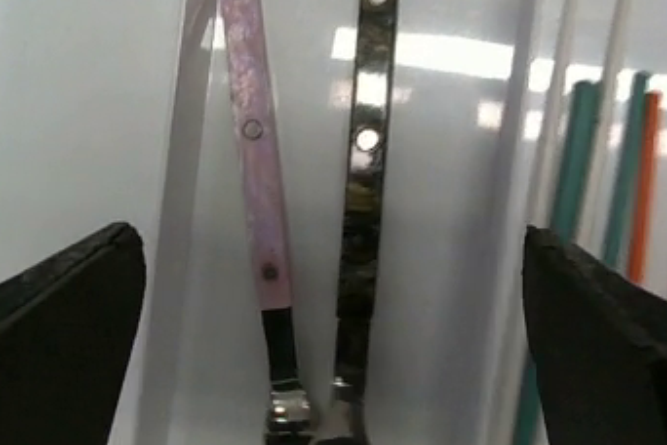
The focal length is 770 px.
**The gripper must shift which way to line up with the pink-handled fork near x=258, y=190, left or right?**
left

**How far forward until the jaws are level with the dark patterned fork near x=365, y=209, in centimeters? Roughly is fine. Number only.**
6

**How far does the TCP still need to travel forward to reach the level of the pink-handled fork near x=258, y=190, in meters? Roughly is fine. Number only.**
0.07

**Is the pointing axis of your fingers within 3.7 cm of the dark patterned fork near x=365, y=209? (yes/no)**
no

